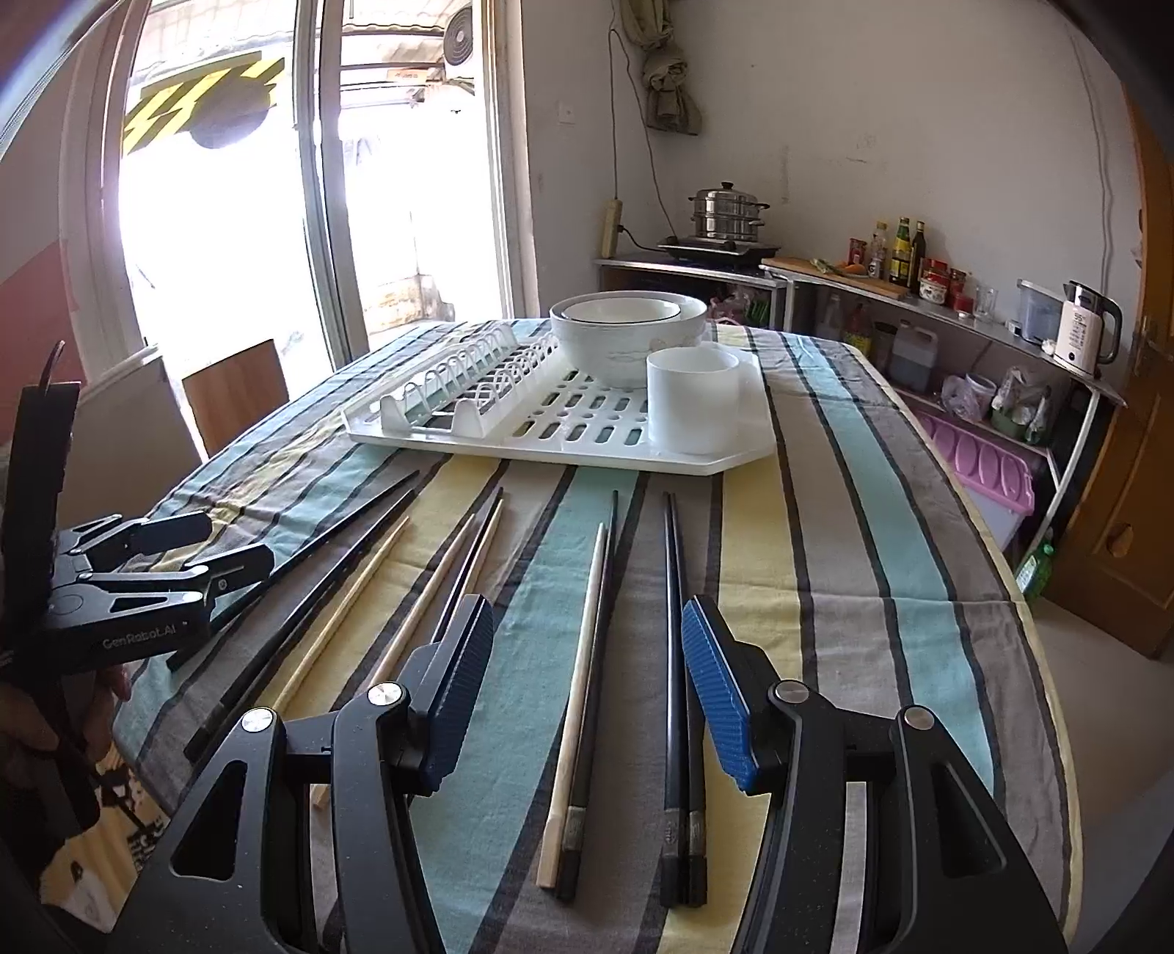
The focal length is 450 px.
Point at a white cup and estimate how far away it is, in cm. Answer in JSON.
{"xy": [690, 382], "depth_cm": 28.6}
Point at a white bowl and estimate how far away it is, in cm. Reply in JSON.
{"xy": [613, 352], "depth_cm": 38.1}
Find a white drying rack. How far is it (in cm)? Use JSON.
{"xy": [519, 412], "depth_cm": 39.7}
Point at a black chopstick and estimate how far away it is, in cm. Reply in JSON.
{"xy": [580, 780], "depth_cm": 14.7}
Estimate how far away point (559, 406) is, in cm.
40.2
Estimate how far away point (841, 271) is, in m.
1.077
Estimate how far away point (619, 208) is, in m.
1.436
